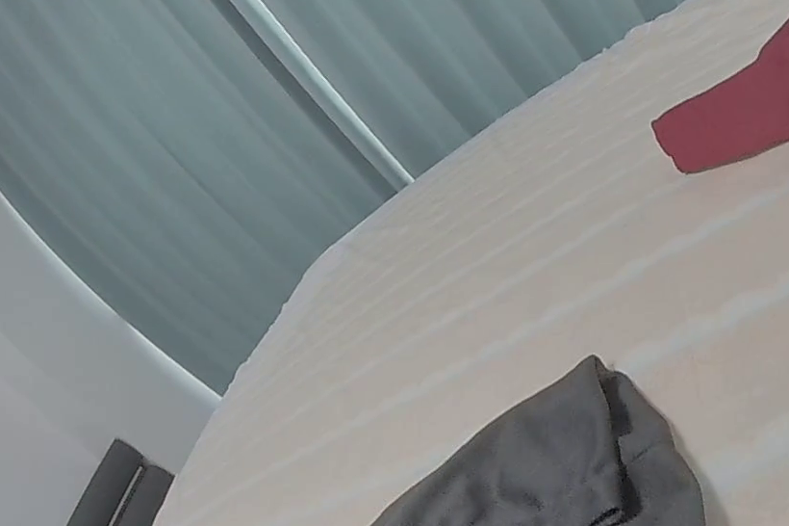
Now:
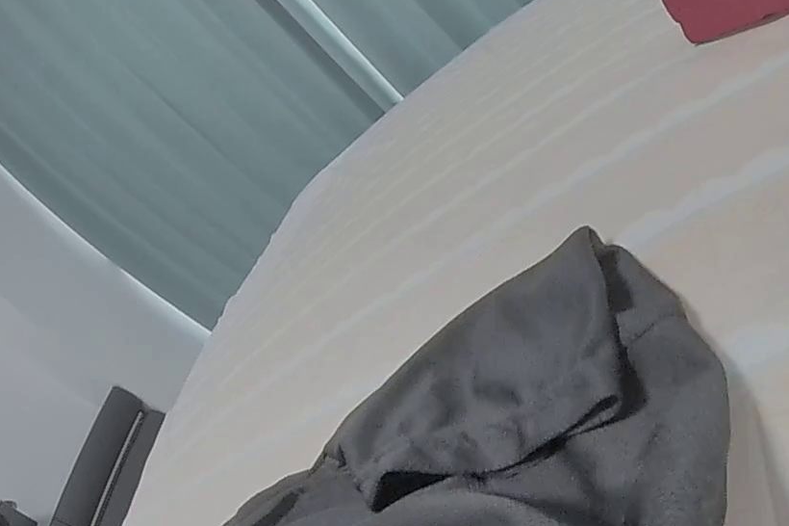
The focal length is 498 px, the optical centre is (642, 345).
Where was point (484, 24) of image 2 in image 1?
[489, 110]
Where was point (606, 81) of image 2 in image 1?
[607, 201]
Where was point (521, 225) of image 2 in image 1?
[534, 340]
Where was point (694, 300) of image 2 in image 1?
[681, 425]
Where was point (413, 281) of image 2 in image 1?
[436, 381]
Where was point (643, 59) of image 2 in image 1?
[640, 182]
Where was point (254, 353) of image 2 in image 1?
[273, 428]
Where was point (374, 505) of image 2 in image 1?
out of view
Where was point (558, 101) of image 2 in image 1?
[564, 216]
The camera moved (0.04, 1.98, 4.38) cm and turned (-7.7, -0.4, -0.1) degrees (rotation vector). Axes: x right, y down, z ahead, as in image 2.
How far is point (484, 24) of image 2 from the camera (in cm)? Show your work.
In image 1: (489, 110)
Lens distortion: too large to triangulate
Estimated depth ≈ 118.1 cm
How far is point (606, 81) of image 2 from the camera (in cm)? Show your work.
In image 1: (607, 201)
Lens distortion: too large to triangulate
Estimated depth ≈ 32.6 cm
